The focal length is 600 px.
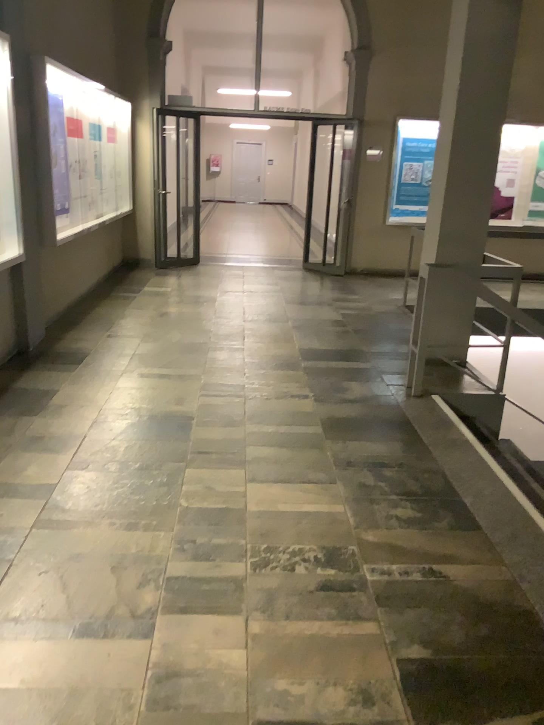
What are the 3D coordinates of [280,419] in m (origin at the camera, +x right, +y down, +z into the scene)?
(0.06, 0.40, 3.71)

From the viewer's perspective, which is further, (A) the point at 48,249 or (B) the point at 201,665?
(A) the point at 48,249

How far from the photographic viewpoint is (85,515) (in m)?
2.60

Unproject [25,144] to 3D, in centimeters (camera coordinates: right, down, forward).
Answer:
(-175, -150, 428)

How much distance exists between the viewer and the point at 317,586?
88.1 inches

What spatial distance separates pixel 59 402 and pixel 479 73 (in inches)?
147

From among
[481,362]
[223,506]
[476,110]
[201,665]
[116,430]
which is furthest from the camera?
[481,362]

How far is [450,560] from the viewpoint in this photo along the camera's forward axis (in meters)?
2.42

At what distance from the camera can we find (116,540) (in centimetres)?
244

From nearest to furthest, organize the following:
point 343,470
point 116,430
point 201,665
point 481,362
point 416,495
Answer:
point 201,665
point 416,495
point 343,470
point 116,430
point 481,362

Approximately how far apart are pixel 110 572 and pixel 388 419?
2101 mm

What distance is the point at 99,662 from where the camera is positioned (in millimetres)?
1838

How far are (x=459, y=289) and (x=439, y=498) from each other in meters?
2.24

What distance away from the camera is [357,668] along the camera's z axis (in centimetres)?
188

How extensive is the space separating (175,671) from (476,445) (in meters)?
2.46

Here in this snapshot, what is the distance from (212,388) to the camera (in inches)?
164

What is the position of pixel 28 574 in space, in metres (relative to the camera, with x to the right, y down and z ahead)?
(-0.89, 0.81, 2.21)

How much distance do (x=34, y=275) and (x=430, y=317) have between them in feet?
10.1

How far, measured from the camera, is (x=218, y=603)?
2.12 metres

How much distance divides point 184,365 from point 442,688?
3147 millimetres

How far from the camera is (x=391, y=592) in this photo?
7.30ft

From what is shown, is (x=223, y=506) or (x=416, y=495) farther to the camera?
(x=416, y=495)
